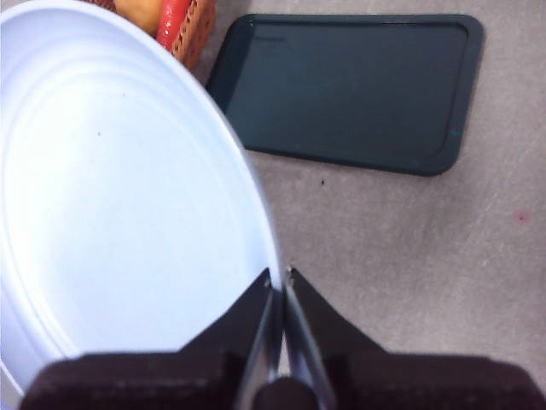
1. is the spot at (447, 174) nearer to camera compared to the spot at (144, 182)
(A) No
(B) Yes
(A)
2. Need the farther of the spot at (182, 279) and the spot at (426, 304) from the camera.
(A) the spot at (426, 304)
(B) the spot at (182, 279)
(A)
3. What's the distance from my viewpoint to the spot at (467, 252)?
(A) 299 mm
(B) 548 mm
(A)
